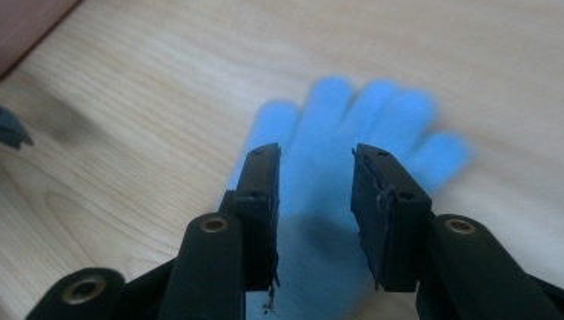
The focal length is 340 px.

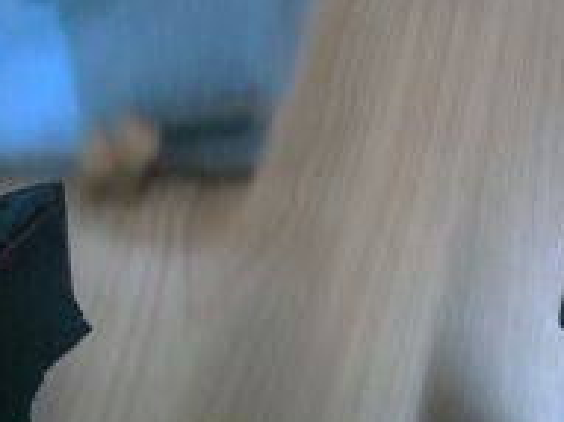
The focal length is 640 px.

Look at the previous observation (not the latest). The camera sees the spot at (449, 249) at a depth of 2.4 in.
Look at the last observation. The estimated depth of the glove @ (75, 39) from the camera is 6.2 in.
